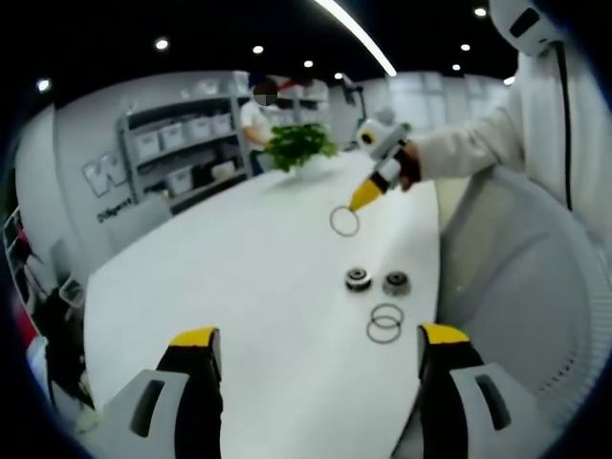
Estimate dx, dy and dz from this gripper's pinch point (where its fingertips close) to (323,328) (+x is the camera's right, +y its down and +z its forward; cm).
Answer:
(1.0, 6.7, 13.5)

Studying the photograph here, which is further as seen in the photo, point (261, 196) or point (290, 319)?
point (261, 196)

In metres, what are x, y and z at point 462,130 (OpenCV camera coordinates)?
(0.264, -0.183, 0.251)

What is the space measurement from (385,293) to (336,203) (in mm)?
409

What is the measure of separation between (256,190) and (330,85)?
499.5cm

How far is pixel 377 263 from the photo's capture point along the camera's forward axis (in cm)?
34.8

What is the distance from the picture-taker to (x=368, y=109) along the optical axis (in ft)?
14.44

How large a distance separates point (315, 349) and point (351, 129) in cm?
528.0

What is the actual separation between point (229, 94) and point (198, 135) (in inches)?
27.31

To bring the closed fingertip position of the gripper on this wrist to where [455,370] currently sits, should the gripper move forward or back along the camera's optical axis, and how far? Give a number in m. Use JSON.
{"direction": "back", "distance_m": 0.062}

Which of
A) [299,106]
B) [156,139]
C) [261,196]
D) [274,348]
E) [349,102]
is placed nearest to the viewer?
[274,348]

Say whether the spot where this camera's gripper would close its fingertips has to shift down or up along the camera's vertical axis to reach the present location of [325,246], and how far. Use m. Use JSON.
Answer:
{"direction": "up", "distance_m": 0.033}

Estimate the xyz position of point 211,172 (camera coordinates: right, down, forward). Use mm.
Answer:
(-1221, -743, 2151)

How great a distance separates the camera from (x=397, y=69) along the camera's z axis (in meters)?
3.48

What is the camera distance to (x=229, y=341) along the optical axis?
0.24 metres

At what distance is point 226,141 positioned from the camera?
2.64 m

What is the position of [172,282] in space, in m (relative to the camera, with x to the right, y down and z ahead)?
(-0.336, 0.115, 0.391)

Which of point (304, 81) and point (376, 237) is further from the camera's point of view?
point (304, 81)

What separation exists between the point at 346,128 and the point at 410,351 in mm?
5333

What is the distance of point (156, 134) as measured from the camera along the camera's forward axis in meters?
1.40

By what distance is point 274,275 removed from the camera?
1.207ft

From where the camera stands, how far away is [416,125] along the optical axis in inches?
157.11

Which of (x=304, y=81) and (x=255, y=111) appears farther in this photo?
(x=304, y=81)

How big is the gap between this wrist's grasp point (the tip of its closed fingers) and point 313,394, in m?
0.13

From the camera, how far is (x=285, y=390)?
0.18m

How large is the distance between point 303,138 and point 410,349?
2.915ft

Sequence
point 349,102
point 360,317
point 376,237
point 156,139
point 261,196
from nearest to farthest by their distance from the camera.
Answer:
point 360,317, point 376,237, point 261,196, point 156,139, point 349,102
